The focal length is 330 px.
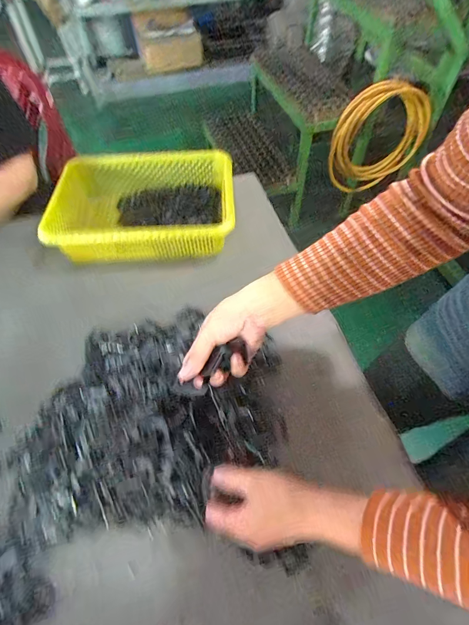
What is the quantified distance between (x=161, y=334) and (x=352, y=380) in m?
0.312

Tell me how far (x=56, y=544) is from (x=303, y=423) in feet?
1.152

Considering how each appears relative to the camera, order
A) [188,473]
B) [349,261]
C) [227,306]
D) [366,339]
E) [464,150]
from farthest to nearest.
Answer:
[366,339] > [188,473] > [227,306] > [349,261] > [464,150]

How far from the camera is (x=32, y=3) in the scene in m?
1.675

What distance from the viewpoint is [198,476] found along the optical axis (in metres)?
0.403

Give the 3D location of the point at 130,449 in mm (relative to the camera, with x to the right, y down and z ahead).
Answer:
(-133, 176, 427)

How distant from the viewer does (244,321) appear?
0.362 metres

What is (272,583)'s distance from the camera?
0.391 metres

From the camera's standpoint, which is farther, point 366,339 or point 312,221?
point 312,221

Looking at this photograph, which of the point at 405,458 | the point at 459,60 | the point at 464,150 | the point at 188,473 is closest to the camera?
the point at 464,150

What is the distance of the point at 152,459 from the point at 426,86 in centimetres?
164.7

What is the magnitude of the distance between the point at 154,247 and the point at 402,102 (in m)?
1.275

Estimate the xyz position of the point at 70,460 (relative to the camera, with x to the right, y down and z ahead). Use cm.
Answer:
(-21.5, 19.5, 43.6)

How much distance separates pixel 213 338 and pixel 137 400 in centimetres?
17.5

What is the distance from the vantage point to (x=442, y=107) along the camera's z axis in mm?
1355

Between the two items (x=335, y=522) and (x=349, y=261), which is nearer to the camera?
(x=335, y=522)

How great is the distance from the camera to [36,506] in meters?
0.429

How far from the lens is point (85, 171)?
2.344 ft

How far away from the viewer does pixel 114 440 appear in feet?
1.423

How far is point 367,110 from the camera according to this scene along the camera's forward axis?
1215mm

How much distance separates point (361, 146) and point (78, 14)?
1.761 metres

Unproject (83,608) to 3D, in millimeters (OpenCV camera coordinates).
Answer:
(-170, 332, 373)
